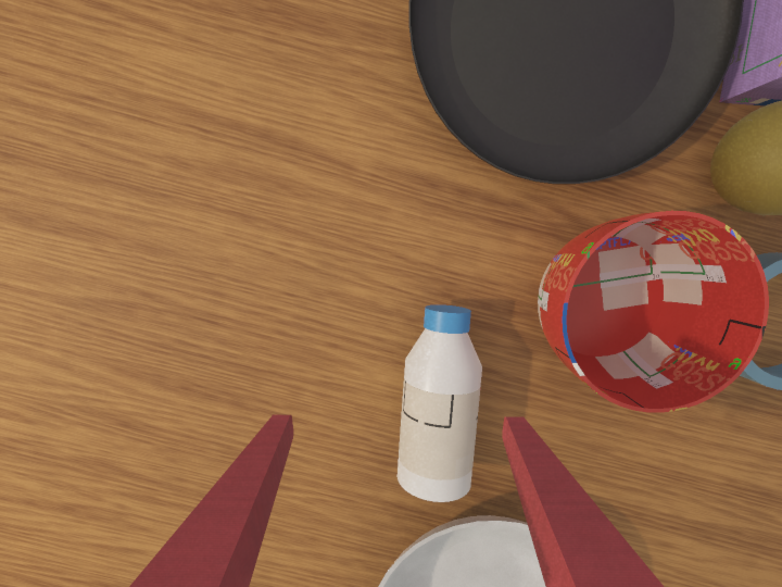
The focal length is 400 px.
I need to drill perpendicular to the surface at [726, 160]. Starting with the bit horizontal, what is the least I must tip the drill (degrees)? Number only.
0

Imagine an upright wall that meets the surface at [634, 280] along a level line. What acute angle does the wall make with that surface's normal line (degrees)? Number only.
0

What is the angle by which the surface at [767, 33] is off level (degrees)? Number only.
90

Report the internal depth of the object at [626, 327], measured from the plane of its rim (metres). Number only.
0.065

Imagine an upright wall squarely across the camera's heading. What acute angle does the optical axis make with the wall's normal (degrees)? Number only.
82

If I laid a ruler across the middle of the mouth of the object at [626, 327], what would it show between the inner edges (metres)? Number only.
0.106

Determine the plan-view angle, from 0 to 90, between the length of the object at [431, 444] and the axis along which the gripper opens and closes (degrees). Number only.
86

